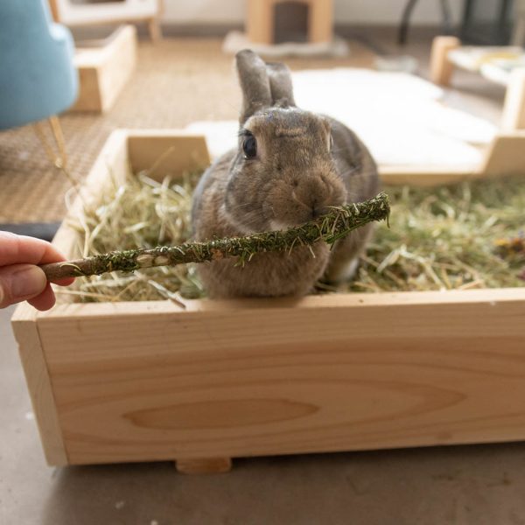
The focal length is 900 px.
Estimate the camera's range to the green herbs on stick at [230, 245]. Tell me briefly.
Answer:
The green herbs on stick at [230, 245] sits about 76.4 centimeters away.
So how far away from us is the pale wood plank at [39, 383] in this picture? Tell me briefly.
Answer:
83.8 centimeters.
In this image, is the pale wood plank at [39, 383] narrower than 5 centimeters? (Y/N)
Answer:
Y
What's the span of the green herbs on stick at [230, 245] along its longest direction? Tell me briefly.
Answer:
Probably 29.4 centimeters.
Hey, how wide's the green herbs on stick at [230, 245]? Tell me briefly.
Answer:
Roughly 2.3 centimeters.
